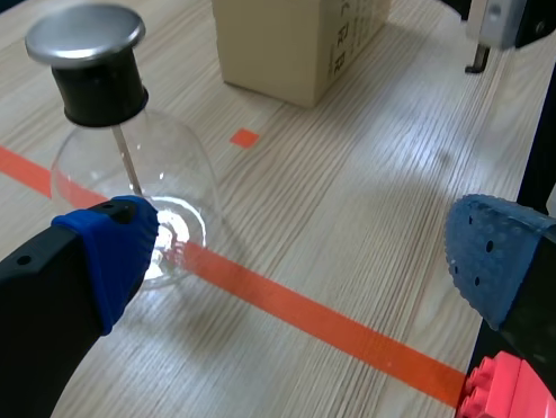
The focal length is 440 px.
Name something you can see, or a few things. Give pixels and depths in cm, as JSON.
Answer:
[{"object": "flask", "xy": [117, 160], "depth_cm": 21.3}]

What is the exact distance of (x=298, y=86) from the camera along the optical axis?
14.42 inches

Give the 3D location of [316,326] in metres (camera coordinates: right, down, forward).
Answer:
(0.022, 0.067, 0.255)

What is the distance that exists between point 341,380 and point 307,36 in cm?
23.9

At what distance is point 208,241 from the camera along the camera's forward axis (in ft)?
0.969

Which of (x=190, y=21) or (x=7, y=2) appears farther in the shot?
(x=7, y=2)

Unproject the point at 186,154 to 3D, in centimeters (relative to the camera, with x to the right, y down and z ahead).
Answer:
(-4.9, -2.9, 23.4)

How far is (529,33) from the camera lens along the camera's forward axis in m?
0.217

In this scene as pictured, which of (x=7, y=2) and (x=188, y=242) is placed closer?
(x=188, y=242)

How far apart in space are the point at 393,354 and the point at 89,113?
0.197 meters

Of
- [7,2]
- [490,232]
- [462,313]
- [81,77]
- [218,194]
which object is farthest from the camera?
[7,2]

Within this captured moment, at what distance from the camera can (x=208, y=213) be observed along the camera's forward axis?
0.310 meters

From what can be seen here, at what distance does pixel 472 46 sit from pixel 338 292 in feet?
0.991

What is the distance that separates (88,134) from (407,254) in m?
0.199

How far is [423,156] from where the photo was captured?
1.108 ft

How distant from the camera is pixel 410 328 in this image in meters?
0.253

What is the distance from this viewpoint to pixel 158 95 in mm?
396

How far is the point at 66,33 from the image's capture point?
179 millimetres
